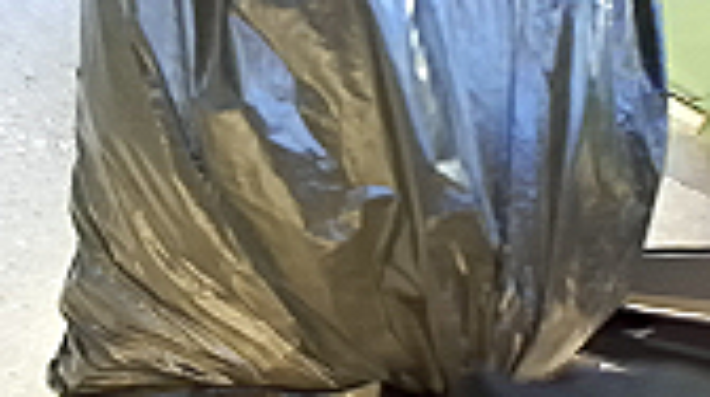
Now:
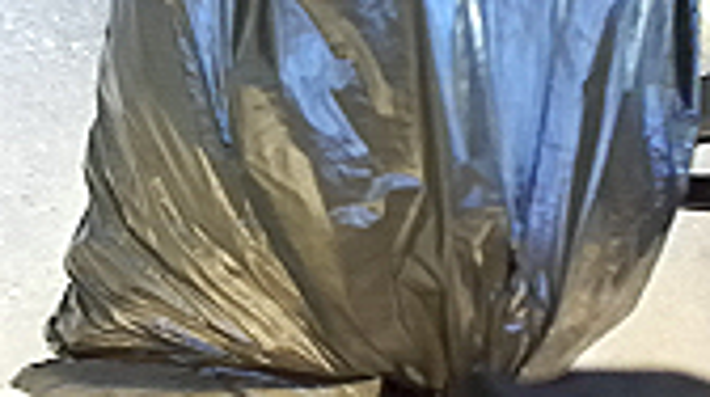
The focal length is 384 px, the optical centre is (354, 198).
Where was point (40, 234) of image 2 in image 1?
[9, 334]
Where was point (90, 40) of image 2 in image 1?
hidden
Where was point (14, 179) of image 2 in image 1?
out of view
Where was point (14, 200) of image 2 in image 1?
out of view
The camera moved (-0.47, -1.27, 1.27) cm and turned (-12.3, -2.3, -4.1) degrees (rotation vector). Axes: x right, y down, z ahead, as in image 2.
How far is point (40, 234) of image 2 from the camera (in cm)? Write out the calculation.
Same point in image 1: (9, 334)
Lens distortion: small
With the camera's turn undone = (9, 334) rotated by (12.3, 2.3, 4.1) degrees = (44, 222)
Shift in y = 222 - 234 = -12 px
Pixels from centre = 222 - 198 = 24 px
Depth = (focal length * move down - pixels from centre * move ahead) / shift = (384 * (-1.27) - 24 * 1.27) / (-12) = (-487.68 - 30.48) / (-12) = -518.16 / (-12) = 43.2 cm
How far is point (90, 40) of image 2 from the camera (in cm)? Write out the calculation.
Same point in image 1: hidden, so can't triangulate
Depth ≈ 42.8 cm
